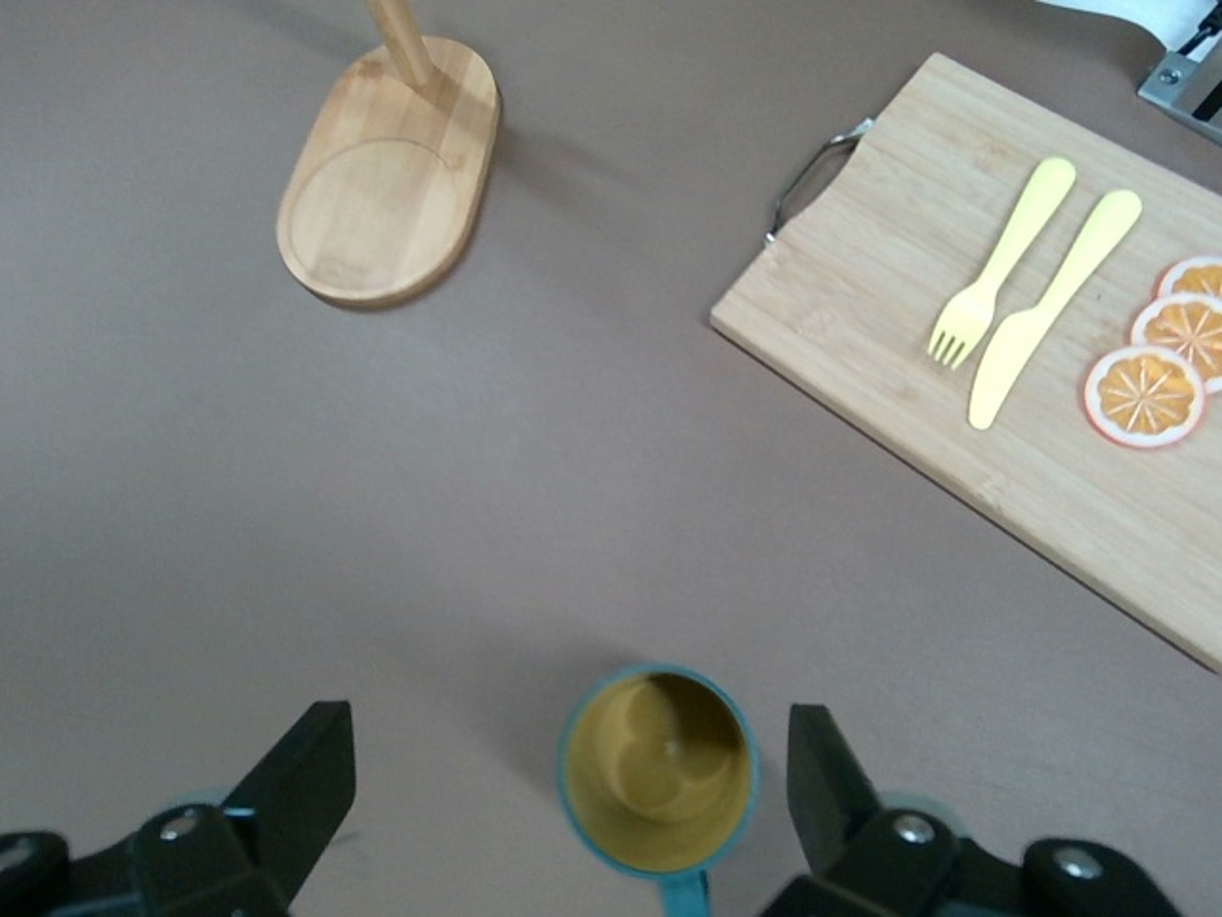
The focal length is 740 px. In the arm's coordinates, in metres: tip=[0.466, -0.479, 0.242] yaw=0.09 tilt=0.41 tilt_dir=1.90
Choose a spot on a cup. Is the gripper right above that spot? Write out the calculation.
Cup: at (659, 768)
Where the gripper would land: (645, 719)
Gap right in the picture ≈ 0.007 m
Gap up in the picture ≈ -0.024 m
Picture right, in the arm's axes = (cos(yaw), sin(yaw)) = (cos(0.09), sin(0.09)) = (0.996, 0.090)
Picture up, in the arm's axes = (-sin(yaw), cos(yaw)) = (-0.090, 0.996)
Move = gap right × picture right + gap up × picture up = 0.007 × (0.996, 0.090) + (-0.024) × (-0.090, 0.996) = (0.009, -0.023) m
New position = tip + move = (0.466, -0.479) + (0.009, -0.023) = (0.475, -0.502) m
Distance to move = √(0.009² + (-0.023)²) = 0.025 m
Lined up (within 0.02 m)? 0.025 ≥ 0.02, so no
